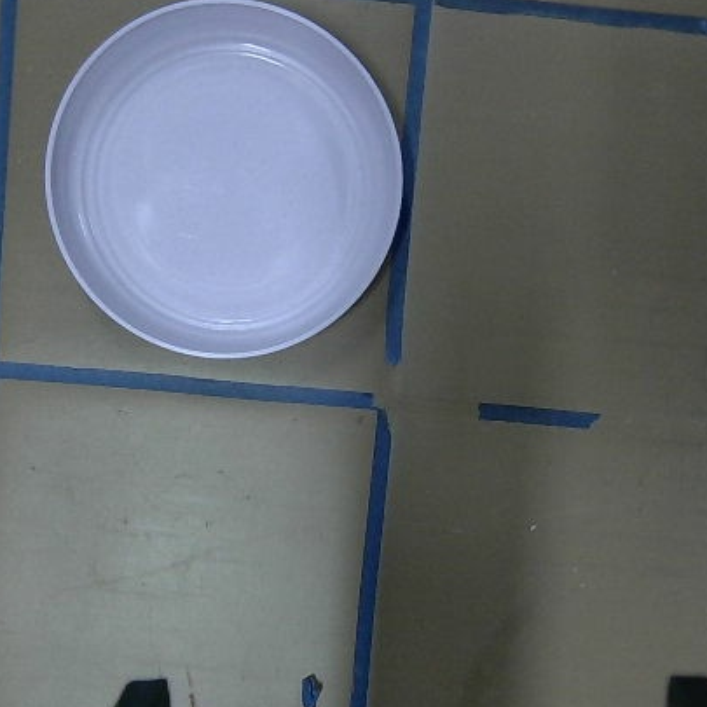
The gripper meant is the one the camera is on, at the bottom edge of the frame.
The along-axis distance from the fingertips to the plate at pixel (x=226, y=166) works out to 33.0 centimetres.
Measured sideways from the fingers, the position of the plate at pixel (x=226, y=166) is 9.1 centimetres left.
